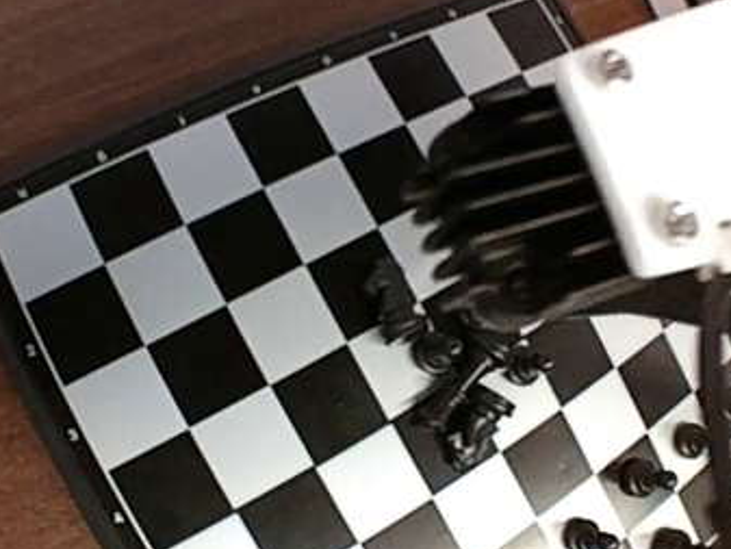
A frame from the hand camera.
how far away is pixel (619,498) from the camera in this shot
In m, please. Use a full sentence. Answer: The distance from the camera to pixel (619,498) is 0.278 m.
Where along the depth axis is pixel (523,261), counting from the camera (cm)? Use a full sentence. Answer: The estimated depth of pixel (523,261) from the camera is 10.8 cm.
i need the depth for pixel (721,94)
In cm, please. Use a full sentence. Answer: Along the camera's viewing axis, pixel (721,94) is 11.1 cm out.
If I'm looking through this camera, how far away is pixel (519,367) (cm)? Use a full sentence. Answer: From the viewpoint of this photo, pixel (519,367) is 26.7 cm away.
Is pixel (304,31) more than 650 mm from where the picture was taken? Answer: No
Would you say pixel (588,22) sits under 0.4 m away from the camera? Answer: Yes
